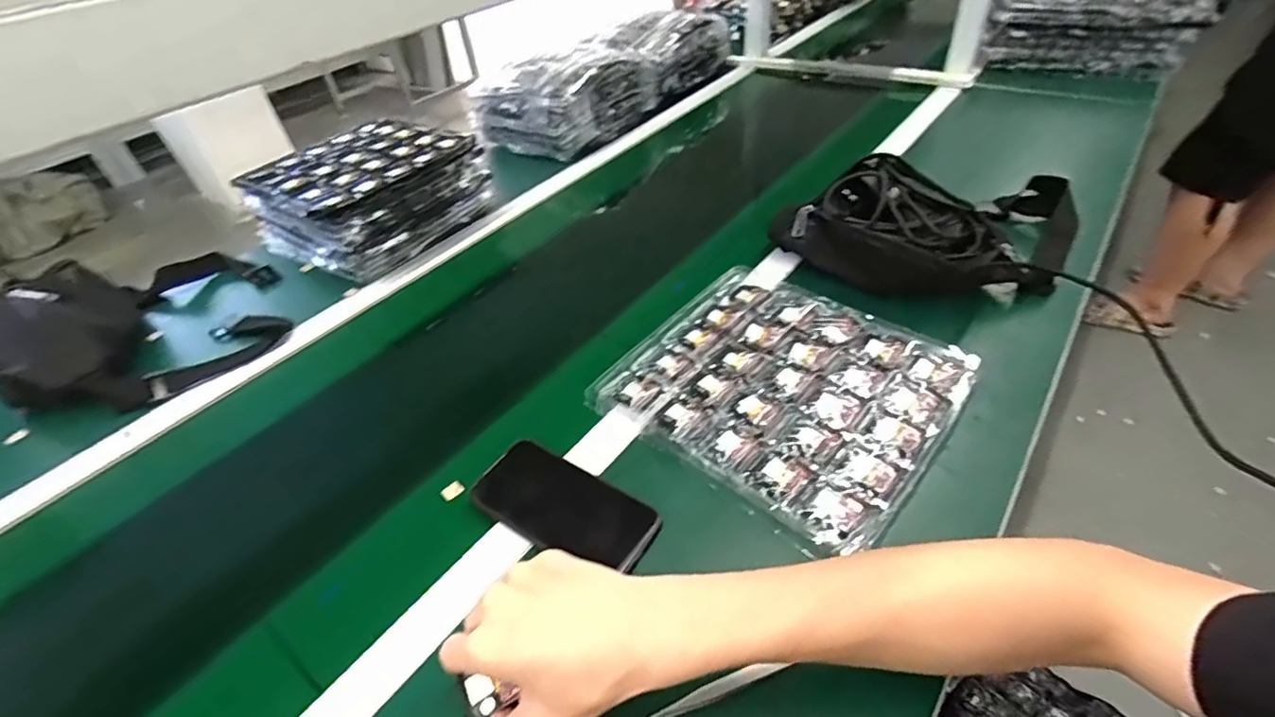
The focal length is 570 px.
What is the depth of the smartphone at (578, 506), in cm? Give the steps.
Edges: (489, 468), (645, 554)
True span across the line of sight ≈ 15.2 cm
Apparent span = √((645 − 489)² + (554 − 468)²) = 178 px
Distance from the camera = focal length × true span ÷ apparent span = 570 × 15.2 ÷ 178 = 48.7 cm
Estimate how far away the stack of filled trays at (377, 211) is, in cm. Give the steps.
Edges: (265, 245), (484, 152)
True span across the line of sight ≈ 37.2 cm
Apparent span = √((484 − 265)² + (245 − 152)²) = 238 px
Distance from the camera = focal length × true span ÷ apparent span = 570 × 37.2 ÷ 238 = 89.1 cm
